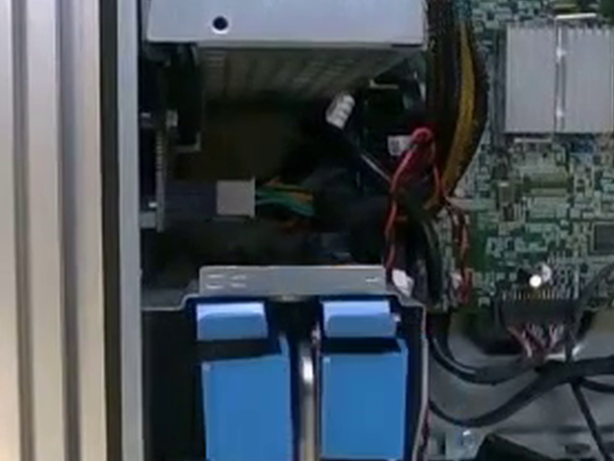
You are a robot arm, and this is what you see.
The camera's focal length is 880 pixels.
From the look of it, the spot at (264, 3) is 7.7 inches from the camera.
The spot at (362, 109) and the spot at (60, 171) are 5.0 inches apart.
Measured in 3D, the distance from the spot at (118, 247) to the spot at (264, 3) is 2.5 inches.
